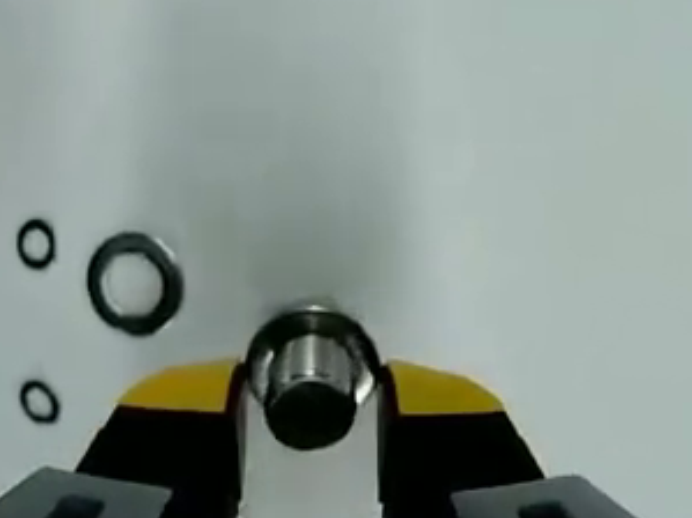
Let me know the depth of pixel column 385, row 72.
15.9 cm.
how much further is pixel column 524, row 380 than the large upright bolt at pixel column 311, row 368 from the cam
6.4 cm, approximately.
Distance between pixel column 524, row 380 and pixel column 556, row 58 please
Roughly 11.9 cm.
